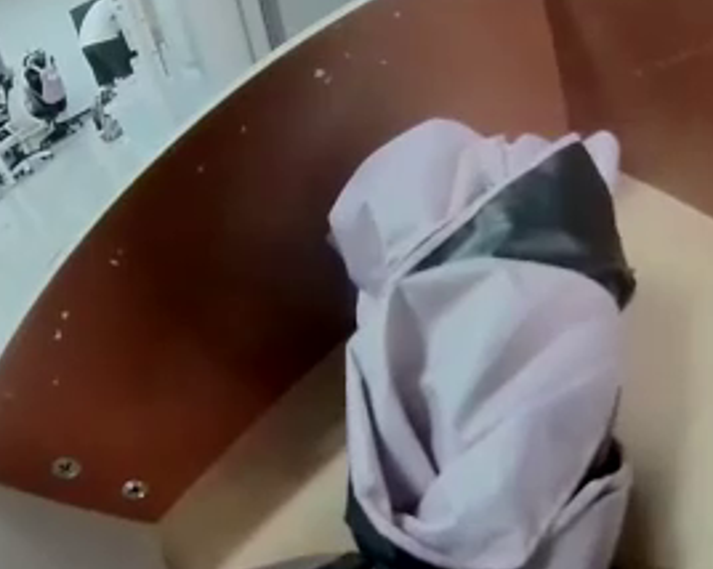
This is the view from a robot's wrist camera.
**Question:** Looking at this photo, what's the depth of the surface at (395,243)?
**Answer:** That's 8.2 cm.

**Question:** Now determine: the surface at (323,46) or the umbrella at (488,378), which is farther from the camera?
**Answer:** The surface at (323,46) is further.

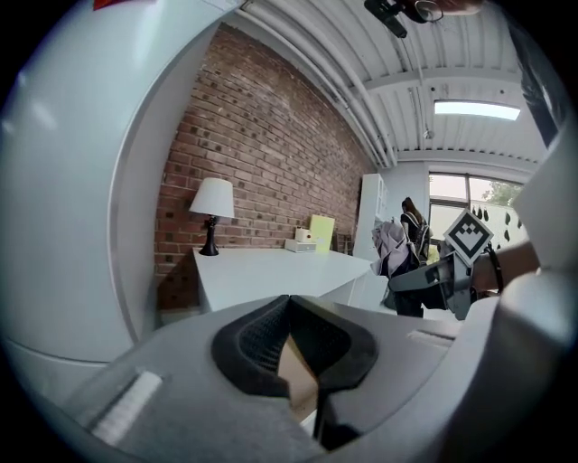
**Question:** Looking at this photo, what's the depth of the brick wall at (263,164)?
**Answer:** That's 85.7 cm.

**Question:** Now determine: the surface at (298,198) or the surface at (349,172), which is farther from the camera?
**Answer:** The surface at (349,172) is further.

